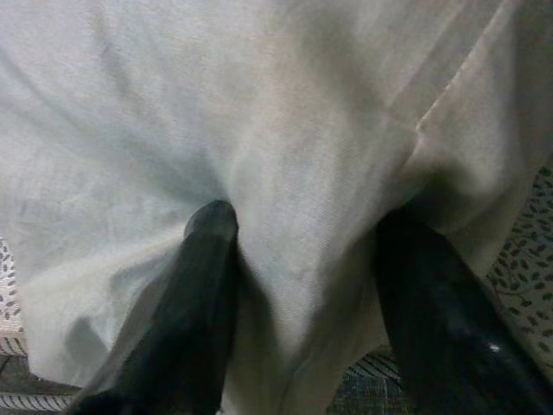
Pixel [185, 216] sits 0.100 meters from the camera.
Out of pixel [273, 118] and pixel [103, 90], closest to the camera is pixel [273, 118].
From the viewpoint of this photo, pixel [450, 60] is 0.062 meters away.
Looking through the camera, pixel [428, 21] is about 0.061 meters away.
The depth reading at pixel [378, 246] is 0.078 meters.
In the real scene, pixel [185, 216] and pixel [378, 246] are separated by 0.054 meters, point to point.
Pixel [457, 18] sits 0.060 meters from the camera.
